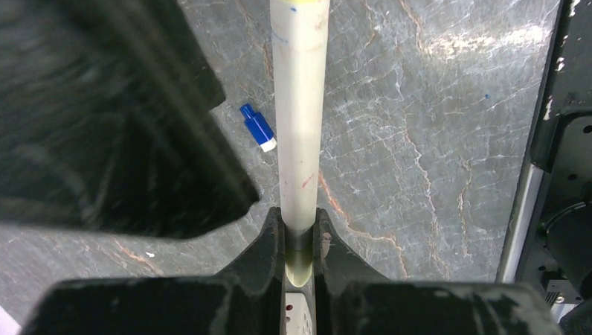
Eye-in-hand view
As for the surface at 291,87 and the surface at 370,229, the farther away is the surface at 370,229.
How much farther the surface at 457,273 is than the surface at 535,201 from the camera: 0.058m.
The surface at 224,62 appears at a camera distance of 0.249m.
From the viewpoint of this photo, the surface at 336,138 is 0.265m away.
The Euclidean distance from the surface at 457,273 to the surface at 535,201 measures 0.105m.
